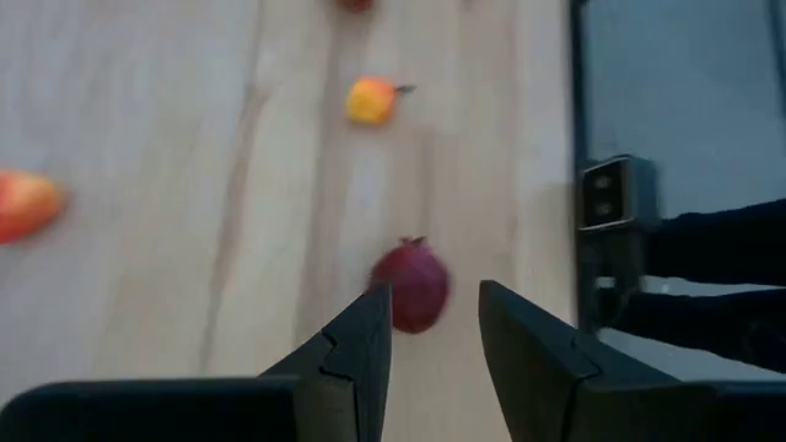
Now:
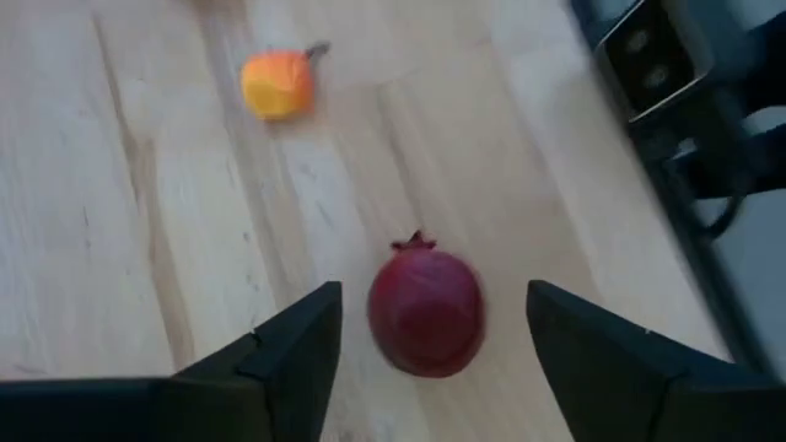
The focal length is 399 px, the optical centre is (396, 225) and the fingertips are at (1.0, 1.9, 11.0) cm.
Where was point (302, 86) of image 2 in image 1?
[387, 109]
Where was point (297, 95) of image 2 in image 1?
[383, 114]
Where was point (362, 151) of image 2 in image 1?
[405, 169]
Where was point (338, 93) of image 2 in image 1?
[405, 124]
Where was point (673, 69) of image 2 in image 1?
[614, 208]
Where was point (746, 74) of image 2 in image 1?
[653, 230]
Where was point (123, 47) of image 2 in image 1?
[272, 26]
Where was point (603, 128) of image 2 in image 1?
[562, 226]
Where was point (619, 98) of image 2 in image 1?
[578, 212]
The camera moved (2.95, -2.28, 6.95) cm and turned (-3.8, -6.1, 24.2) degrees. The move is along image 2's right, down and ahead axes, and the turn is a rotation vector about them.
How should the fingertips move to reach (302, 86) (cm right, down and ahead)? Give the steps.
Match in image 1: (387, 109)
Lens distortion: small
Without the rotation = (387, 109) rotated by (3.8, 6.1, -24.2) degrees = (375, 86)
Parallax in x = 375 - 302 = 73 px
Pixels from centre = 375 - 396 = -21 px
Depth = (focal length * move right - pixels from centre * move ahead) / parallax = (399 * 2.95 - (-21) * 6.95) / 73 = (1177.05 - (-145.95)) / 73 = 1323 / 73 = 18.1 cm
Right of the camera = (x - centre x) * depth / focal length = (302 - 396) * 18.1 / 399 = -4.3 cm
Down from the camera = (y - centre y) * depth / focal length = (86 - 225) * 18.1 / 399 = -6.3 cm
From the fingertips = (right, down, depth) - fingertips = (-4.3, -6.3, 18.1) - (1.0, 1.9, 11.0) = (-5.3, -8.2, 7.1) cm
Would the fingertips close on that exact spot? no
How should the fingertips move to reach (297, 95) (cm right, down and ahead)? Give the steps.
Match in image 1: (383, 114)
Lens distortion: small
Without the rotation = (383, 114) rotated by (3.8, 6.1, -24.2) degrees = (374, 93)
Parallax in x = 374 - 297 = 77 px
Pixels from centre = 374 - 396 = -22 px
Depth = (focal length * move right - pixels from centre * move ahead) / parallax = (399 * 2.95 - (-22) * 6.95) / 77 = (1177.05 - (-152.9)) / 77 = 1329.95 / 77 = 17.3 cm
Right of the camera = (x - centre x) * depth / focal length = (297 - 396) * 17.3 / 399 = -4.3 cm
Down from the camera = (y - centre y) * depth / focal length = (95 - 225) * 17.3 / 399 = -5.6 cm
From the fingertips = (right, down, depth) - fingertips = (-4.3, -5.6, 17.3) - (1.0, 1.9, 11.0) = (-5.3, -7.5, 6.3) cm
Would the fingertips close on that exact spot? no
